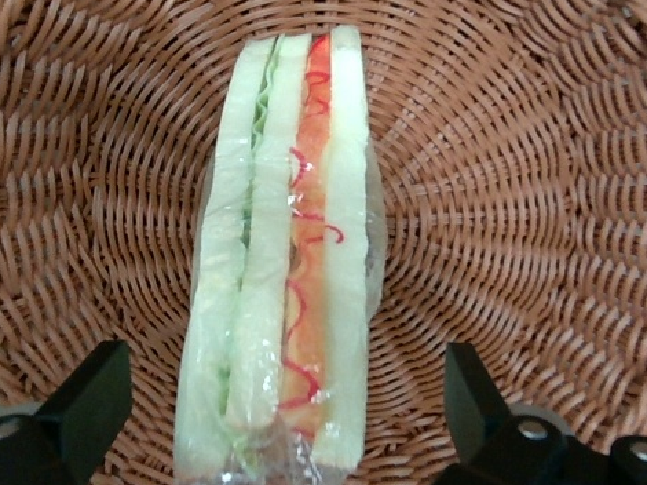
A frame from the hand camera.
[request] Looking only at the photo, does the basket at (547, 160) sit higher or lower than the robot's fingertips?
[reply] Higher.
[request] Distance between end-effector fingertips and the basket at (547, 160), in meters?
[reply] 0.136 m.
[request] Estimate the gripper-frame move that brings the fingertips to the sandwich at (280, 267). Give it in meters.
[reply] 0.002 m to the left, then 0.031 m up, then 0.012 m back.
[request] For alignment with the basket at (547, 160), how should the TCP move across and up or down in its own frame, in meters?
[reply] 0.105 m to the right, then 0.049 m up.
